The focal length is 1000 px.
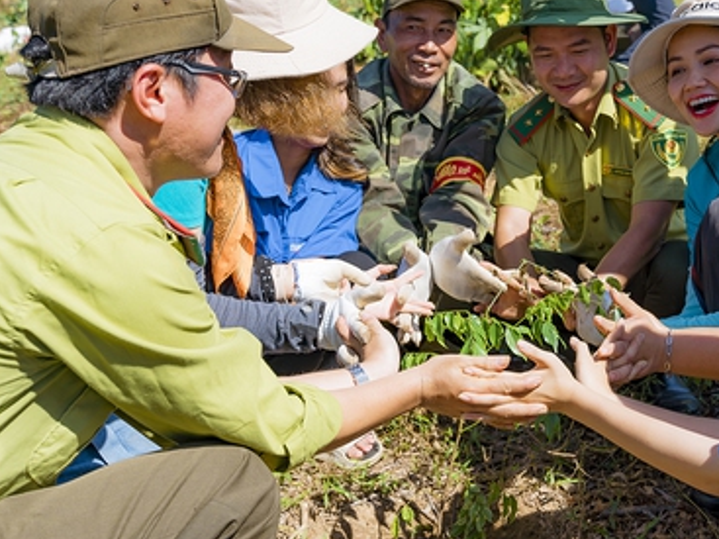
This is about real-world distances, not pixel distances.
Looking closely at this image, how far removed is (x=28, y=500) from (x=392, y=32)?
2.61m

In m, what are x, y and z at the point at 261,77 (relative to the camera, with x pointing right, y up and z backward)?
(-0.28, 0.56, -2.96)

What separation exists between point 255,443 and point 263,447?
0.07 feet

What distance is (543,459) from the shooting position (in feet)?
10.5

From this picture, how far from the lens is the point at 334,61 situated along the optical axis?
2.99 m

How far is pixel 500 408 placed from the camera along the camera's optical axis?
2.36 m

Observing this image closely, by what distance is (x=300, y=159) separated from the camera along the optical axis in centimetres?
341

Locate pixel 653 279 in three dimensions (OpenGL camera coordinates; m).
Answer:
(1.06, -0.04, -3.54)

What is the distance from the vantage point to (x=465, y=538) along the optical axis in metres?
2.83

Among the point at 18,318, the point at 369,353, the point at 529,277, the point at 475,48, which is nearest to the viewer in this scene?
the point at 18,318

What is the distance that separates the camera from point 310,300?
117 inches

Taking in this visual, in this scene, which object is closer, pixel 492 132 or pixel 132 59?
pixel 132 59

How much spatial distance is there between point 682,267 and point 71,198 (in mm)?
2372

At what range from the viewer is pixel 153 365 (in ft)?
5.87

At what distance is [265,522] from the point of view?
195 centimetres

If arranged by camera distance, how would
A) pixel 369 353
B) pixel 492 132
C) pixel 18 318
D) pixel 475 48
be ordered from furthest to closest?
1. pixel 475 48
2. pixel 492 132
3. pixel 369 353
4. pixel 18 318

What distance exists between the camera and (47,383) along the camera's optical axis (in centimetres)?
181

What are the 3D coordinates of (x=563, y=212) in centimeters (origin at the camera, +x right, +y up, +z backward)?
(81, 23, -393)

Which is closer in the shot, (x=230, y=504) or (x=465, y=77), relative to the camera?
(x=230, y=504)

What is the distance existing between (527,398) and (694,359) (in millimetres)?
456

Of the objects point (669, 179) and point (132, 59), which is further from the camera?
point (669, 179)

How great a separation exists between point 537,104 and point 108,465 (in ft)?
7.85

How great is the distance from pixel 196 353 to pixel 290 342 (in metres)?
1.08
